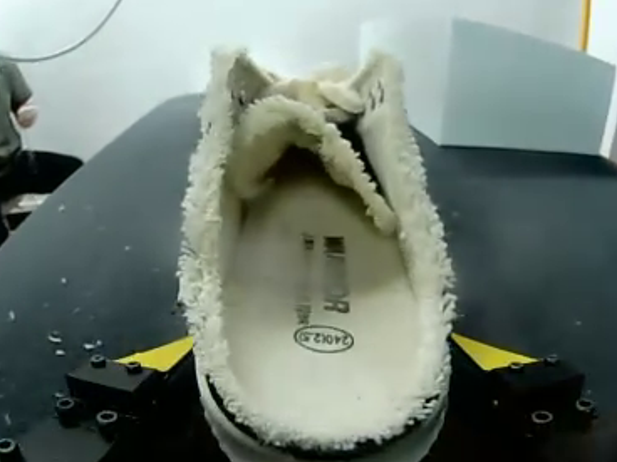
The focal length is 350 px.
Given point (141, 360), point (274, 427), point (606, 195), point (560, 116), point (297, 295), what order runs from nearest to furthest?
point (274, 427), point (141, 360), point (297, 295), point (606, 195), point (560, 116)

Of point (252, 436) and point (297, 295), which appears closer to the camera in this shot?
point (252, 436)

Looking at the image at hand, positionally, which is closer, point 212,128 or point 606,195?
point 212,128

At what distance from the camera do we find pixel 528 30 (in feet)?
4.268

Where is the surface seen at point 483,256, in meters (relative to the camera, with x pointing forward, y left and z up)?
(0.184, -0.099, -0.015)

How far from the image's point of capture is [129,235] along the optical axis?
0.202 metres

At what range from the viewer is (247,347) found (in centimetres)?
9.5

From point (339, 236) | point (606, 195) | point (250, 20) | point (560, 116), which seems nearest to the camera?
point (339, 236)

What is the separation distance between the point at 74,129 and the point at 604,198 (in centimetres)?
187.9

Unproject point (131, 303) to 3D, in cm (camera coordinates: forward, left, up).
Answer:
(15.0, 8.3, -3.5)

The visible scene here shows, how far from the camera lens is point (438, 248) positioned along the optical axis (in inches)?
3.79

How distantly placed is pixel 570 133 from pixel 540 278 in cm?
33.4

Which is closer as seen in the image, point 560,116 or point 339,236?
point 339,236

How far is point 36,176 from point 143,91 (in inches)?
23.79

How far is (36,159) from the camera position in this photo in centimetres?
103.5

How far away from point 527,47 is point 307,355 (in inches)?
15.70

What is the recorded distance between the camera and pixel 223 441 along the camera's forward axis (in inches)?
3.09

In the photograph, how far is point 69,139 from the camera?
141.7 cm

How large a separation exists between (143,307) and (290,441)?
112 millimetres

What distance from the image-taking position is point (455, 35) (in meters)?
0.297

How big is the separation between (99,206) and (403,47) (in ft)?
1.360

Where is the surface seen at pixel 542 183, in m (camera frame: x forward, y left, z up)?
(0.281, -0.220, 0.044)

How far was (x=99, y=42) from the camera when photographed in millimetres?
1211
